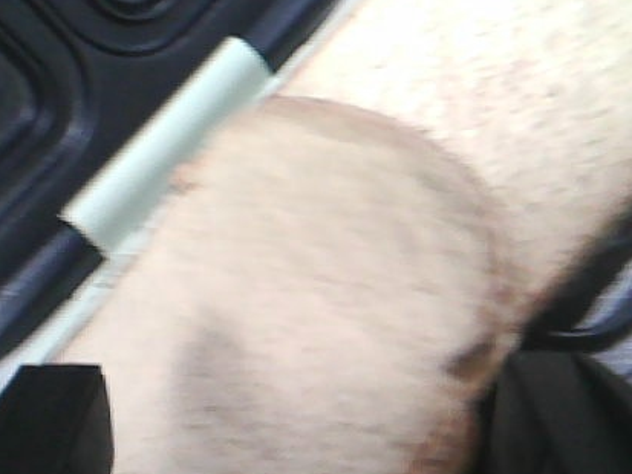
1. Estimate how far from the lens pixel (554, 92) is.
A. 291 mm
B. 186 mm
B. 186 mm
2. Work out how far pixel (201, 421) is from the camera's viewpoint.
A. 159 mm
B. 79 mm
A. 159 mm
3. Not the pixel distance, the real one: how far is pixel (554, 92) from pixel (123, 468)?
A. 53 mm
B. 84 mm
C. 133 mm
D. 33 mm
C. 133 mm
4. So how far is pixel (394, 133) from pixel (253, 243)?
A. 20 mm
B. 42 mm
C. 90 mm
B. 42 mm
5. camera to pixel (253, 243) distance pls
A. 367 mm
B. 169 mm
B. 169 mm
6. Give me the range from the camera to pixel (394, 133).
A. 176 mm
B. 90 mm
A. 176 mm
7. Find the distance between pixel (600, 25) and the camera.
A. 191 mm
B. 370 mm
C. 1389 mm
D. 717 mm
A. 191 mm
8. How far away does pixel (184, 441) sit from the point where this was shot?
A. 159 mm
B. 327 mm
A. 159 mm
